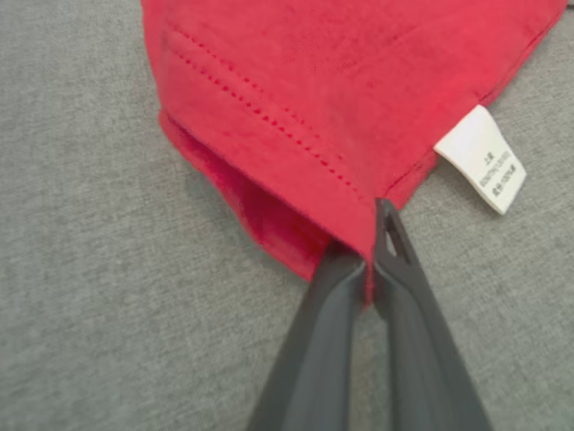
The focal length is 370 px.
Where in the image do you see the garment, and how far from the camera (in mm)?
(328, 47), 101 mm

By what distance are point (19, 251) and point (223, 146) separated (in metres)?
0.066

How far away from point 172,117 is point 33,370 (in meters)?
0.066

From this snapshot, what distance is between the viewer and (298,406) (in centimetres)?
5.8

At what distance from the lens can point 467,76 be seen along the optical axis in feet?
0.387

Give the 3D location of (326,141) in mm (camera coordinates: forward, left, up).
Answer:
(86, -9, 18)

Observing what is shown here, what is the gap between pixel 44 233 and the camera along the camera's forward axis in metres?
0.112

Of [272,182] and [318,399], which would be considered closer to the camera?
[318,399]

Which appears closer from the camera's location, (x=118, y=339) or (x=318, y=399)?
(x=318, y=399)

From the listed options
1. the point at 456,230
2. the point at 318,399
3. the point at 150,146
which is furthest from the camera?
the point at 150,146

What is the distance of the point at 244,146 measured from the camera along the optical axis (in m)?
0.084

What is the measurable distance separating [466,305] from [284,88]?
0.077 meters

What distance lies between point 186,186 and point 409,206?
70mm

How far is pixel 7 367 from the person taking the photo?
0.312 ft

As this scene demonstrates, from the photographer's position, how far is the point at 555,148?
0.122 metres

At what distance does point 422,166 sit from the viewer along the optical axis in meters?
0.110

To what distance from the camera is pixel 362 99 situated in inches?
4.15

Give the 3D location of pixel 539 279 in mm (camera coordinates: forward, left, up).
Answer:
(99, -76, -20)
